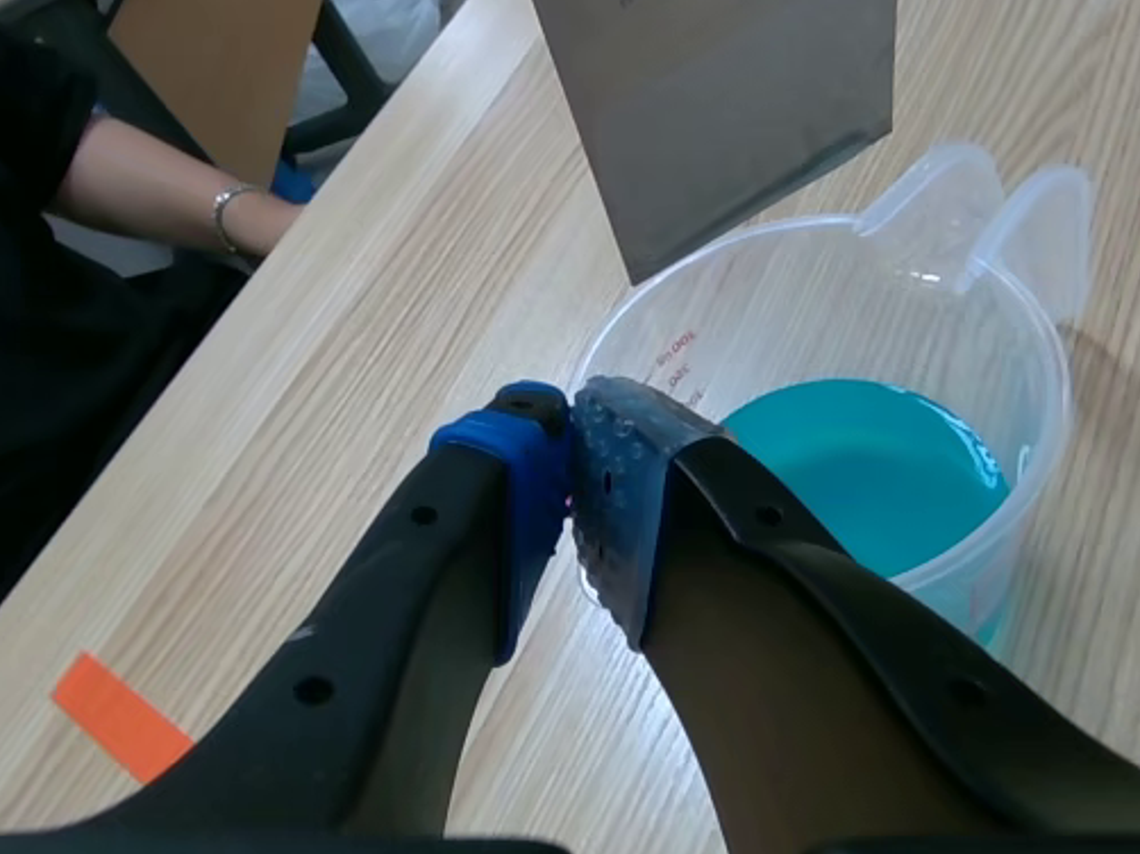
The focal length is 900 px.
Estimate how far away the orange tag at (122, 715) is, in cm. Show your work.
Physical size ~ 2.1 cm
Edge pixels: (99, 743), (140, 695)
Apparent size = sqrt((140 - 99)**2 + (743 - 695)**2) = 63 px
Distance from the camera = focal length * physical size / apparent size = 900 * 2.1 / 63 = 30.0 cm
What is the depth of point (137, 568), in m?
0.351
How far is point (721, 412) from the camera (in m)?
0.236
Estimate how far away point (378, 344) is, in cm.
36.8
